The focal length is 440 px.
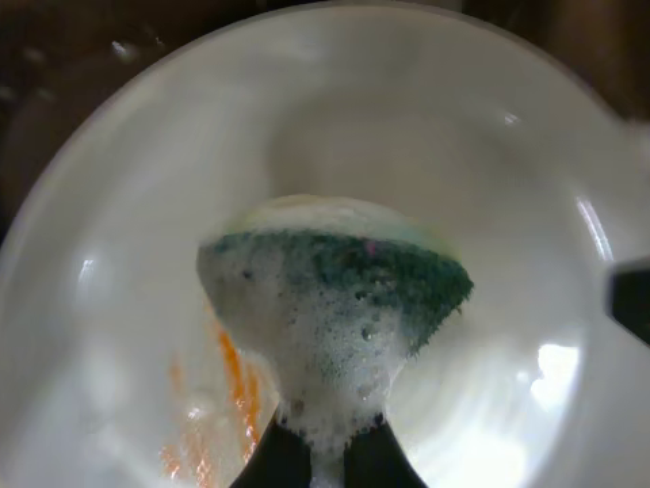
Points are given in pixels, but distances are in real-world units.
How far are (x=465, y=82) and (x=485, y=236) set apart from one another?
4.8cm

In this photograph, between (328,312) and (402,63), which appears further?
(402,63)

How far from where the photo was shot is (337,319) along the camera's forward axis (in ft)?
0.243

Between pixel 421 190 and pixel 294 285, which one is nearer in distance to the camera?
pixel 294 285

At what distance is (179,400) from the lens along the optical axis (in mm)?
125

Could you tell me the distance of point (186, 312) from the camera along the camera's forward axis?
0.123 metres

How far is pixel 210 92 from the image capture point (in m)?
0.117

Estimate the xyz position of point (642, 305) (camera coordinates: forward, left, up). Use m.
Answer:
(0.130, -0.096, -0.019)

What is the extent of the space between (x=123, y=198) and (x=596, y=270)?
0.151 metres

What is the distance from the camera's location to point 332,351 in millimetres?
74

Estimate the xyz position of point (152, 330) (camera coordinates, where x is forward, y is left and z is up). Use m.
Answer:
(0.122, 0.048, -0.024)

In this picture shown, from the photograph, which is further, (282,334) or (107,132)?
(107,132)

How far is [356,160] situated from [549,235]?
70 mm

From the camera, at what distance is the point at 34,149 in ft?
0.380

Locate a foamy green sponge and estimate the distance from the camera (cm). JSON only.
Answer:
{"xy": [332, 293], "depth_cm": 7.4}

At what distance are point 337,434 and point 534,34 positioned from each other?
13.8 cm

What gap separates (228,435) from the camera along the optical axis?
0.415 ft

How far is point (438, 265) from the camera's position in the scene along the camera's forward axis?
80mm
